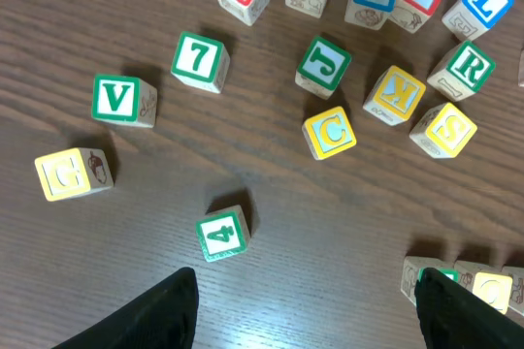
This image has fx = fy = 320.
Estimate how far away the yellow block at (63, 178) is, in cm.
20.9
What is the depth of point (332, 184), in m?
0.254
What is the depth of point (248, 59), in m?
0.247
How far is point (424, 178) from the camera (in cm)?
25.9
